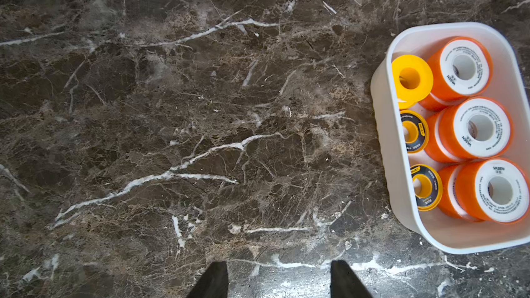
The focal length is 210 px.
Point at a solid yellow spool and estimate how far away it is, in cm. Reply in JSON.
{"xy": [412, 71], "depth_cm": 27.0}
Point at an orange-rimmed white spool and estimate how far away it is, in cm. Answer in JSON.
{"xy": [460, 63], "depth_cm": 27.5}
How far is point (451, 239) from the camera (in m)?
0.247
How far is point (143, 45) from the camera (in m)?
0.296
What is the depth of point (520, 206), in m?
0.243
